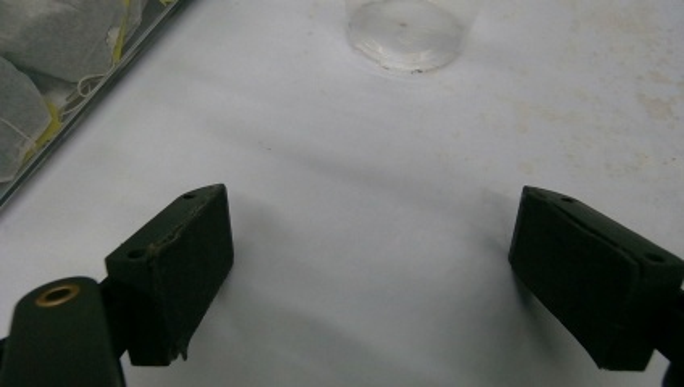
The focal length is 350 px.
From the lens, the spot at pixel [347, 126] is about 125 millimetres away.
The spot at pixel [465, 352] sits 93 millimetres from the camera.
From the viewpoint of this photo, the spot at pixel [87, 73] is 118 millimetres away.
The distance between the lens and the spot at pixel [310, 52] is 141 millimetres.
The spot at pixel [271, 220] appears at a camera distance of 109 millimetres.
